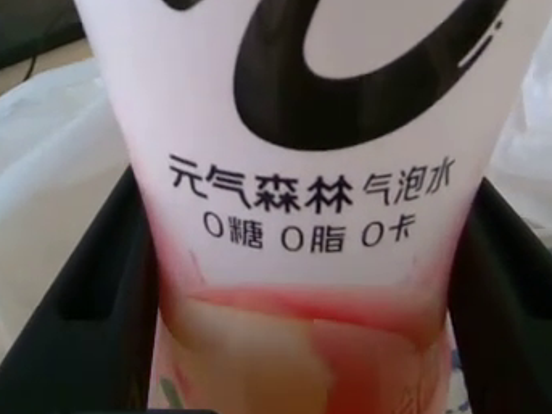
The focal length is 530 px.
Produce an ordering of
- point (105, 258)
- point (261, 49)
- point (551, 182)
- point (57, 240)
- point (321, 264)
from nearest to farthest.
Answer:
point (261, 49)
point (321, 264)
point (105, 258)
point (57, 240)
point (551, 182)

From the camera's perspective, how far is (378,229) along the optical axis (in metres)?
0.07

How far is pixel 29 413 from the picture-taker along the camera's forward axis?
68 mm

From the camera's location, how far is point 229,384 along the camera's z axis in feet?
0.30

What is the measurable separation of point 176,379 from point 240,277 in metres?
0.04

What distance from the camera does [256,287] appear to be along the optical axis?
77 mm

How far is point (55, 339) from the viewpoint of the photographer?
0.254ft

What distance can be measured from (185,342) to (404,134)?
0.06m

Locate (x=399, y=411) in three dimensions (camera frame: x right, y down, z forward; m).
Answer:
(0.023, 0.037, 0.098)

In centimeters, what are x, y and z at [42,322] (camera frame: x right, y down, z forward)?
(-3.5, 1.8, 8.0)

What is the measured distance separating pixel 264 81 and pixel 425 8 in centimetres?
1.7

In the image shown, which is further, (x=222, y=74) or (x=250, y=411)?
(x=250, y=411)

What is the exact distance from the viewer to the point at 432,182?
0.219ft

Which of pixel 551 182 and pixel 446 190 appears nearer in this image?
pixel 446 190

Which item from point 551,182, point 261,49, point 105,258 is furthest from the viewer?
point 551,182

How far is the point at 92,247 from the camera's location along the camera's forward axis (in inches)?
3.65

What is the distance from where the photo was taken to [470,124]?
63 mm

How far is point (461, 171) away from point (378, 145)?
0.02 meters

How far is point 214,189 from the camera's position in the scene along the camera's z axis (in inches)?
2.58

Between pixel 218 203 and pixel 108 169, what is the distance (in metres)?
0.10

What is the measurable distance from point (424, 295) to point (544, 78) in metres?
0.17

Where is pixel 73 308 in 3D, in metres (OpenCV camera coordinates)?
(-0.032, 0.016, 0.084)

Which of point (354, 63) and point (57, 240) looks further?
point (57, 240)
